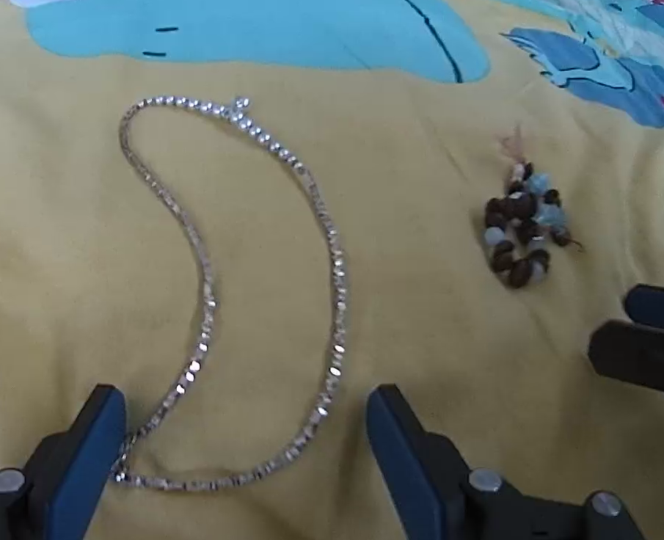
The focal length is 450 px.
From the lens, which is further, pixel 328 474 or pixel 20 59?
pixel 20 59

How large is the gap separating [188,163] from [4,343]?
0.092m

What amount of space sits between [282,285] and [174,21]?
0.621ft

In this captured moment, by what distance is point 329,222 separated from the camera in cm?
15.4

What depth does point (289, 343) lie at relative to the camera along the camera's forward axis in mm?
128

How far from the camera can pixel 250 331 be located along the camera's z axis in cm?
12.8

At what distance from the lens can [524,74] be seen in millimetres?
268

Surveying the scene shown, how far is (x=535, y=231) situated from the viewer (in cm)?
17.5

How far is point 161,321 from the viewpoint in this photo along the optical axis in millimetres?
123

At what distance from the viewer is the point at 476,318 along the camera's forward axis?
14.6 centimetres

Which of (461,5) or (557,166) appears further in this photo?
(461,5)

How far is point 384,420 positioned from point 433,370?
35 mm

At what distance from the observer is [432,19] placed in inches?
11.67

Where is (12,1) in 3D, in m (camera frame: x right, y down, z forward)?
(-0.230, -0.211, 0.232)

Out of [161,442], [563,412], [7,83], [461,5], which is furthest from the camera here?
[461,5]

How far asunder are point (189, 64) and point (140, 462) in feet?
0.593

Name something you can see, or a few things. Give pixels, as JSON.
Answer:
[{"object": "sparkly silver rhinestone chain necklace", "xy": [254, 292]}]

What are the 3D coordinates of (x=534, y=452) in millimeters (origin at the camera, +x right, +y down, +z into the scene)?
(67, 56, 125)
